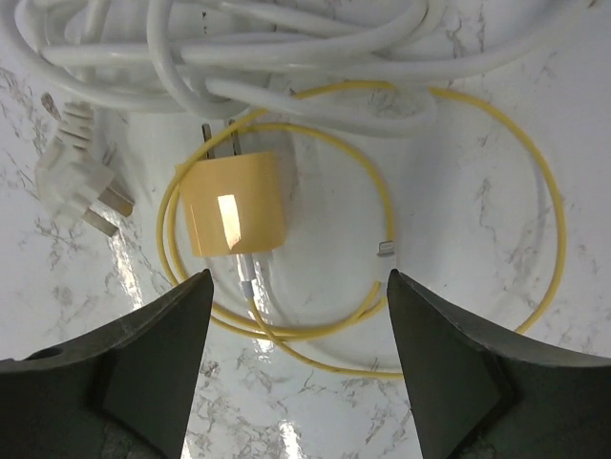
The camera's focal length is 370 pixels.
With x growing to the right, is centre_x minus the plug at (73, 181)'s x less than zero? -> no
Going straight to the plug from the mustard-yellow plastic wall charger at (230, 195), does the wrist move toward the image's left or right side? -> left
